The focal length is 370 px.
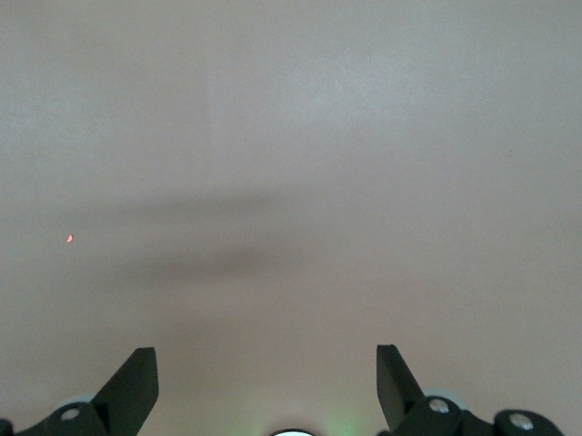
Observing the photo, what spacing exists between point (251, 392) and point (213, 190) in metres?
0.38

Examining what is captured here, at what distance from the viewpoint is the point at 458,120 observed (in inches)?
22.86

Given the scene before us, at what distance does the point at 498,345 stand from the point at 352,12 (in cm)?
61.7

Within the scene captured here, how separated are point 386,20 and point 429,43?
2.93 inches

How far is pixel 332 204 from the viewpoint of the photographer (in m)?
0.61

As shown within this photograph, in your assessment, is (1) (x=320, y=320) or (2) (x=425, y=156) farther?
(1) (x=320, y=320)

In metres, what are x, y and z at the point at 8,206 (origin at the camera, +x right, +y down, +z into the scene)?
(-0.475, -0.019, 0.622)

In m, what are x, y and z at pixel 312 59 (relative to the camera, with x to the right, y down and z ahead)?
(0.032, -0.241, 0.563)

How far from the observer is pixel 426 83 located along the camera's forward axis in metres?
0.57

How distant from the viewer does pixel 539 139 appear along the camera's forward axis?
585 mm

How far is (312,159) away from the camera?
59.8cm

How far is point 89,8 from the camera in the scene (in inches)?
21.69

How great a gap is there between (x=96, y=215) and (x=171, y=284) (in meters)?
0.17

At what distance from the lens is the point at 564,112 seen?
1.886 feet

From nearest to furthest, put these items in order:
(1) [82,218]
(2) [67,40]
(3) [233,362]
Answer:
(2) [67,40] → (1) [82,218] → (3) [233,362]

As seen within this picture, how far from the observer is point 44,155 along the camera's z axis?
1.977 ft

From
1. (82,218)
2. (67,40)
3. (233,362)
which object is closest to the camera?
(67,40)

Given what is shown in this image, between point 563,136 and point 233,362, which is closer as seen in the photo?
point 563,136

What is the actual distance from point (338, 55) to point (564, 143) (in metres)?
0.39

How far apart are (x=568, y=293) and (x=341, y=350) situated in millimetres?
407

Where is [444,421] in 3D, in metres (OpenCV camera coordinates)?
(0.040, 0.054, 0.098)

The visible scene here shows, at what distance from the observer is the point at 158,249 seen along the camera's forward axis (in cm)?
63.7

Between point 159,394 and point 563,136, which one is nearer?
point 563,136
